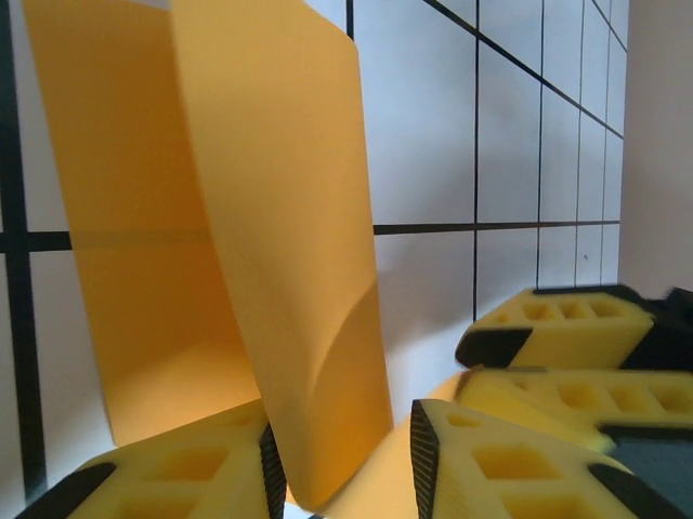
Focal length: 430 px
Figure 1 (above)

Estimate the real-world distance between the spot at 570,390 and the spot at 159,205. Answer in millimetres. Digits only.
124
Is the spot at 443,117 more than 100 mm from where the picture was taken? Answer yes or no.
Yes.
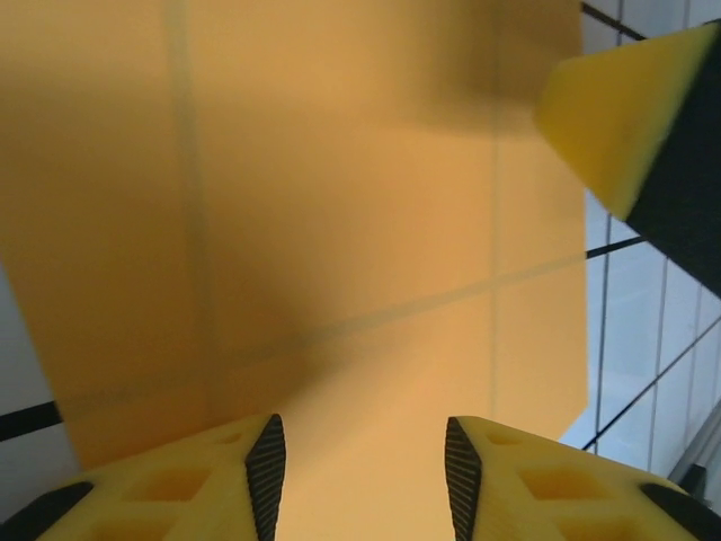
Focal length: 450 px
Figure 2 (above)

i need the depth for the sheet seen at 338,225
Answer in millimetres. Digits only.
105
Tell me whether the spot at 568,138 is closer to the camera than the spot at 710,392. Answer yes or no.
Yes.
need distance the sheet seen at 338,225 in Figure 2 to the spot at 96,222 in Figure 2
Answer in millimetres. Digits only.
50
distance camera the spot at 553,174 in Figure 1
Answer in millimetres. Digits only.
322
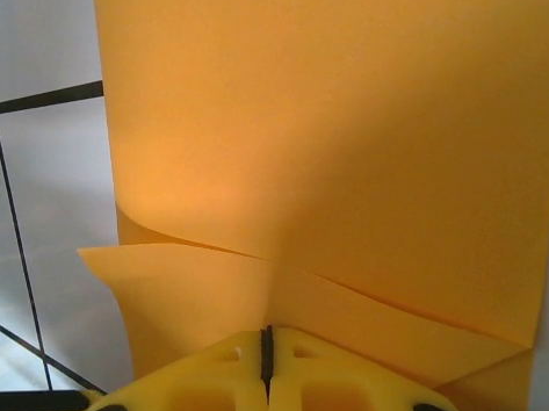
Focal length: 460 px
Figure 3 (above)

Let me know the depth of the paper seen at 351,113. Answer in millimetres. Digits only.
72
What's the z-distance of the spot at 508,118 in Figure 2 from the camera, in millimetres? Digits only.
147
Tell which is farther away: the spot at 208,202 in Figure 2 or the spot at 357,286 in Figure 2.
spot at 357,286 in Figure 2
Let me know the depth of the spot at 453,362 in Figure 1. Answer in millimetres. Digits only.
218
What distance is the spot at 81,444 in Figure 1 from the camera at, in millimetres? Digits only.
94
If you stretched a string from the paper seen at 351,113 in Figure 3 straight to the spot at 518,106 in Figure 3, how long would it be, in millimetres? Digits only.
24
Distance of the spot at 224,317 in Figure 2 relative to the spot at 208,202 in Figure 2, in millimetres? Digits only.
23
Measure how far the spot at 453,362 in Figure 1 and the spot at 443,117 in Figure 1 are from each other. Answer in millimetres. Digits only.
121
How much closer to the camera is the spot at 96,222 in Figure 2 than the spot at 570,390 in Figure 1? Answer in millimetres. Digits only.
53
